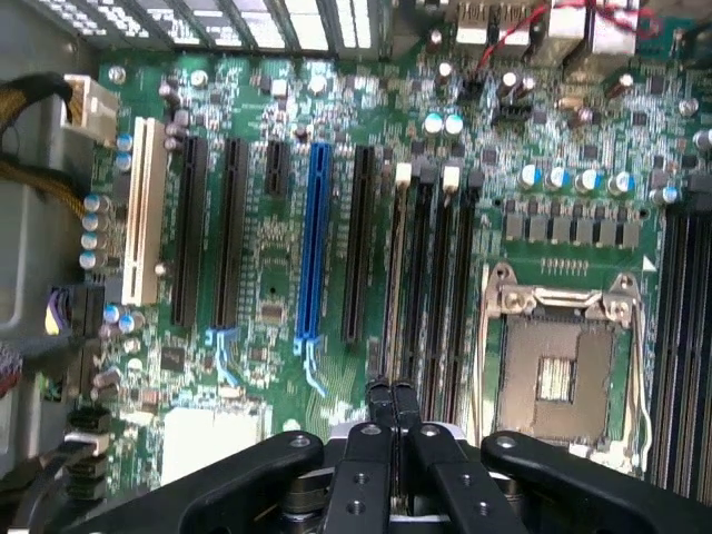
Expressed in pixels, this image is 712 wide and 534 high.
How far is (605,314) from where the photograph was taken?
197 millimetres

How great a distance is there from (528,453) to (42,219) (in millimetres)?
216

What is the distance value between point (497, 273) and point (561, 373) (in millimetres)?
54

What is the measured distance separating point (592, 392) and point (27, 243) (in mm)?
262

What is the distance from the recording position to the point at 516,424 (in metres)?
0.201

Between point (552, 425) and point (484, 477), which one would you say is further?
point (552, 425)

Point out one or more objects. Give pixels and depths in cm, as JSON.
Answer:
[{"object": "ram", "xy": [398, 278], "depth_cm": 20.4}, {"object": "bare CPU socket", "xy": [556, 367], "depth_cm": 20.0}]

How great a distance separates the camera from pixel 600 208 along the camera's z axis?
0.200 metres

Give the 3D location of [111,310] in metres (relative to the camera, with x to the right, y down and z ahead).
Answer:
(-0.116, 0.019, 0.207)

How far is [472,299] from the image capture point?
0.203m

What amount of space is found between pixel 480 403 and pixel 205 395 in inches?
5.18

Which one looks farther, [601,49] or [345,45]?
[345,45]

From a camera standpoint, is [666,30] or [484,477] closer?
[484,477]

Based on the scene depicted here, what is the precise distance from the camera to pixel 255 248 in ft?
0.693

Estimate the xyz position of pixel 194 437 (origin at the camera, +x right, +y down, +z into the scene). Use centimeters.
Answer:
(-7.6, 7.8, 20.5)

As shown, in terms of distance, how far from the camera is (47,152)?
20.1 centimetres

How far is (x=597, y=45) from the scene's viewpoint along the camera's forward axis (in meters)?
0.172

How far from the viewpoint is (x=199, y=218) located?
0.209 metres
